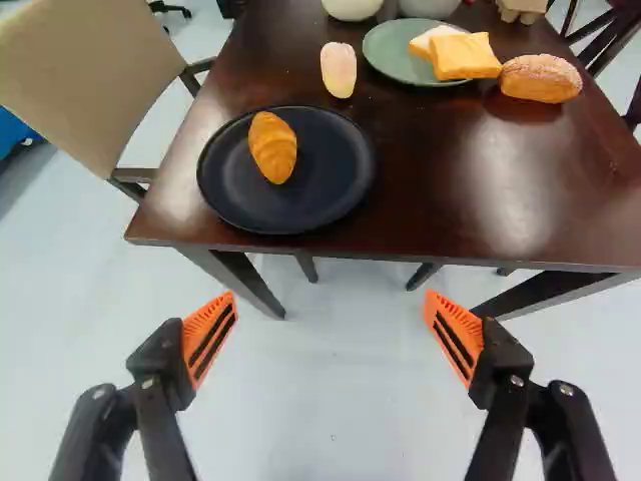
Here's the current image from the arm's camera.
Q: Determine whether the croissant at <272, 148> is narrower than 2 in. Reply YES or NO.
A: NO
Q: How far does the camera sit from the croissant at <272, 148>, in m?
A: Around 0.318 m
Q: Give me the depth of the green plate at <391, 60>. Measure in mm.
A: Around 471 mm
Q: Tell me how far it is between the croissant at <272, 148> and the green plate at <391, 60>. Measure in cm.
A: Around 34.7 cm
